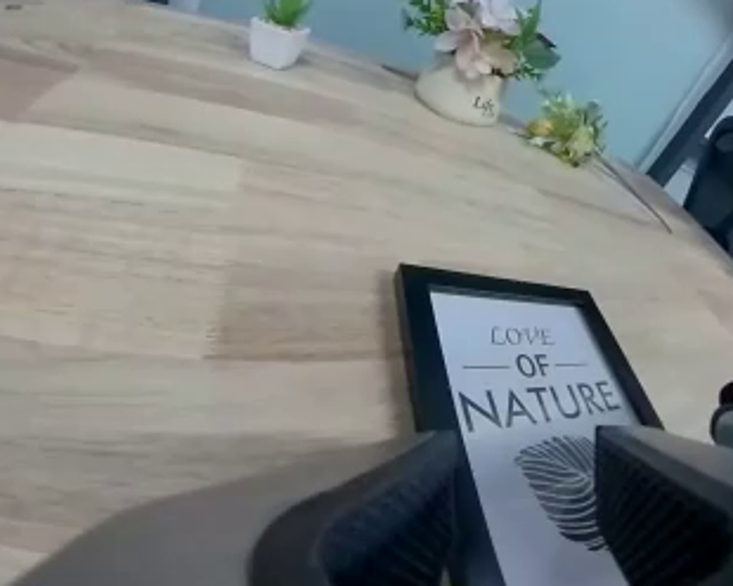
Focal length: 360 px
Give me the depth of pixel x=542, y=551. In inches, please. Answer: about 4.6 inches
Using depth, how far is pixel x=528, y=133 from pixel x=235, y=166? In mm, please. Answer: about 447 millimetres
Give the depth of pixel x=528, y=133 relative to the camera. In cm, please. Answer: about 48.7 centimetres
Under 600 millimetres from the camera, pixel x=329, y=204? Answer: yep
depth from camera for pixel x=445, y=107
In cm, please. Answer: about 41.8 centimetres
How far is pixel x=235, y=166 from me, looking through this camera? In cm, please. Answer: about 24.6 centimetres
